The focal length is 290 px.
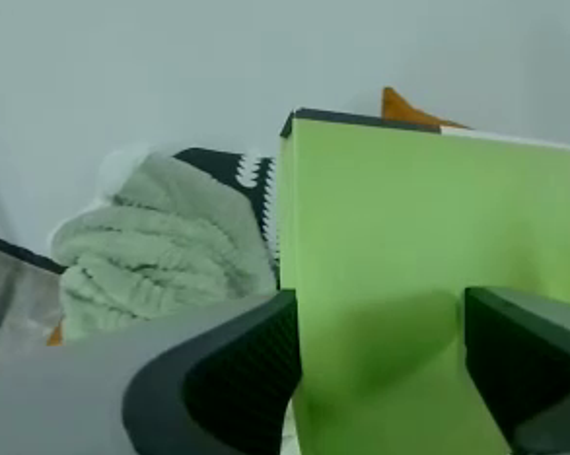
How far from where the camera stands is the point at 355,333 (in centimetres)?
9.7

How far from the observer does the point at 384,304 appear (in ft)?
0.32

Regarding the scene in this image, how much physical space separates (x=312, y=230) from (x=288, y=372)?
4.4cm

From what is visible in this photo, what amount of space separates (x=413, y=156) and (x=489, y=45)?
627mm

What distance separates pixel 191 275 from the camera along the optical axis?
47.7 cm

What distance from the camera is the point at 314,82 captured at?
569 millimetres

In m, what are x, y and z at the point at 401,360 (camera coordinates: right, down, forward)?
(0.037, 0.048, 0.097)

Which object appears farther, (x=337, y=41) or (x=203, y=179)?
(x=203, y=179)

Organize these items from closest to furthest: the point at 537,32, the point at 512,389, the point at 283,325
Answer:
the point at 512,389, the point at 283,325, the point at 537,32

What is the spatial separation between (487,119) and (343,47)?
39.0 cm

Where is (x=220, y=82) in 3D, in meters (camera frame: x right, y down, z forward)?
(-0.152, -0.300, 0.603)

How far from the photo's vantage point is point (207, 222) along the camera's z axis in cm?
59.7

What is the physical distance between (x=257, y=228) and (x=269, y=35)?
405 millimetres

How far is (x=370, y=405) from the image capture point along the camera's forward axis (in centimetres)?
9.6

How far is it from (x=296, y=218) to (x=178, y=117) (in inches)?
26.41

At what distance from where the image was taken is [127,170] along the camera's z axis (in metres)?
0.57

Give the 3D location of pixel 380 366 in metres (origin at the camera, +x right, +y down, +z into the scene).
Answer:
(0.029, 0.048, 0.097)

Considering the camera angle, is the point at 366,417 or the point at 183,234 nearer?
the point at 366,417

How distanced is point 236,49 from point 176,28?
0.468 ft

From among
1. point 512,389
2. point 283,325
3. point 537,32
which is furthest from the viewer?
point 537,32

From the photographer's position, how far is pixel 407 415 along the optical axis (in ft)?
0.31

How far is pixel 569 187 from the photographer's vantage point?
0.10 meters

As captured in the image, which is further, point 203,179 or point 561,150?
point 203,179
